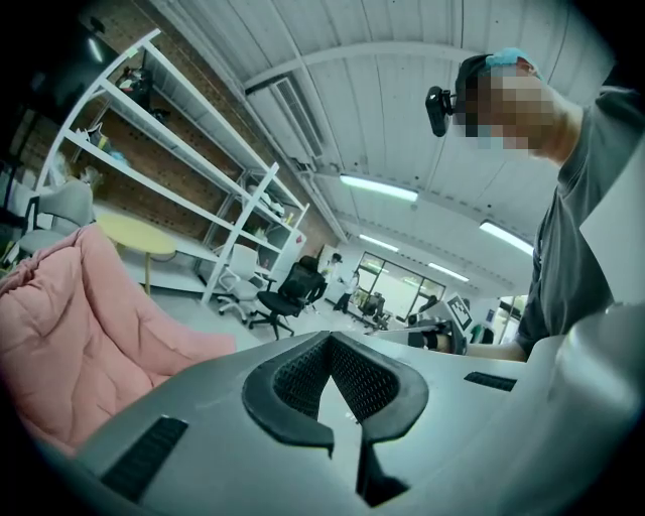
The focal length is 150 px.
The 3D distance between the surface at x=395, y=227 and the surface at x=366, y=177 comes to 1.82 m.
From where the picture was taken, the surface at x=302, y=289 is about 2.14 m away.
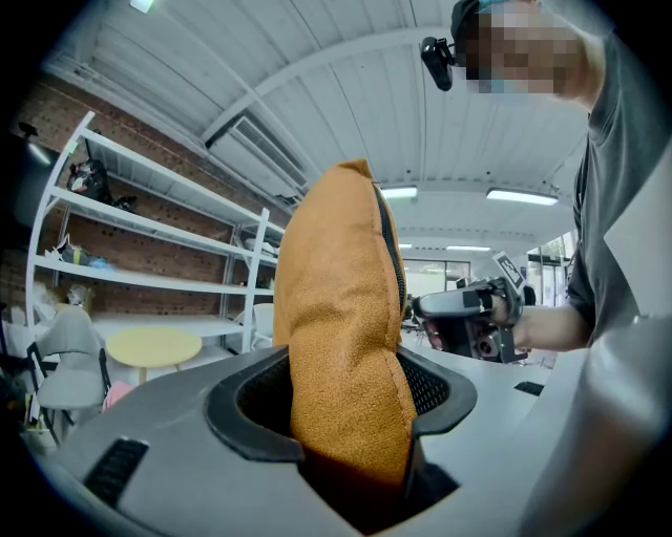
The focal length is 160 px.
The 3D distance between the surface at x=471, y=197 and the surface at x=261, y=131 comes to 3.26 m.
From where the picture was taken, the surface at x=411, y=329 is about 4.80 m away.
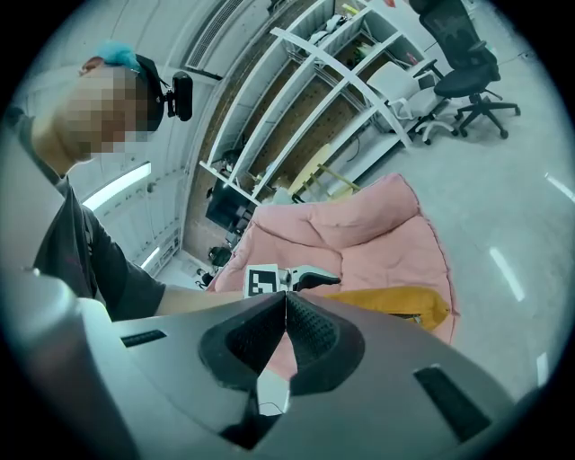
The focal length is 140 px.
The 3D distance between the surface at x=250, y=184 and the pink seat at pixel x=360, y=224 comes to 2.36 m.
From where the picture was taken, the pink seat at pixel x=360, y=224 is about 0.45 m away.
